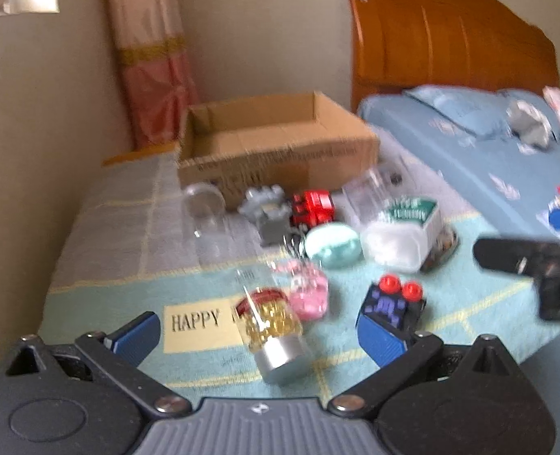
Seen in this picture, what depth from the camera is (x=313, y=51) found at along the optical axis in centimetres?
118.6

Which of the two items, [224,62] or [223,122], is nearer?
[223,122]

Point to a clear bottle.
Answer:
(269, 327)

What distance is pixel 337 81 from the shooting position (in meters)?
1.30

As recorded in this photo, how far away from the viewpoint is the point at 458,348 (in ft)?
0.28

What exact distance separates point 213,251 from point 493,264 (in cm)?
26.9

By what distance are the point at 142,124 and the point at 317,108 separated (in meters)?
0.66

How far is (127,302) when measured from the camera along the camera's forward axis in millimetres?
269

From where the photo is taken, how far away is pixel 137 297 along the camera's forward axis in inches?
10.81

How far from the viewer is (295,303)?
24.3 centimetres

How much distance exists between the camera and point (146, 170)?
47.5 centimetres

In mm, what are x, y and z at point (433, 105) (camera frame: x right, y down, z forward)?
(610, -483, 1019)

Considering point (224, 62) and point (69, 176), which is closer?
point (69, 176)

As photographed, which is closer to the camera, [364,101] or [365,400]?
[365,400]

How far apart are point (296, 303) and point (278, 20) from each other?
125.2 centimetres

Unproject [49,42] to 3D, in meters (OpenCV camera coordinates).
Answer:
(-0.429, -0.368, 0.370)

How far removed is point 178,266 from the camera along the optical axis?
30.7 centimetres

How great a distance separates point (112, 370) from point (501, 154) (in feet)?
3.53
